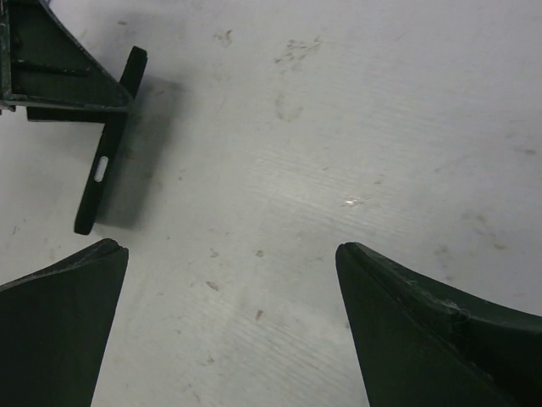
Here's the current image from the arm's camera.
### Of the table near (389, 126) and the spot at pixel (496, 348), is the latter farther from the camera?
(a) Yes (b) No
(b) No

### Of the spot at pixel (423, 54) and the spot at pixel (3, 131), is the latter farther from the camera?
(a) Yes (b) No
(a) Yes

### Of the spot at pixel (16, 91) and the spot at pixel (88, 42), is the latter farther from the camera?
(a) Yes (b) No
(a) Yes

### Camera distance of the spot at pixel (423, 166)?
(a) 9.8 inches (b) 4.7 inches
(a) 9.8 inches

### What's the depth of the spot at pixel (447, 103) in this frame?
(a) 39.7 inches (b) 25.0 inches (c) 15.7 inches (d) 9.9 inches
(d) 9.9 inches

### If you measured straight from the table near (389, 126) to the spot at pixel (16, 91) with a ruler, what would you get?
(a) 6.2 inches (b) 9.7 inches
(b) 9.7 inches

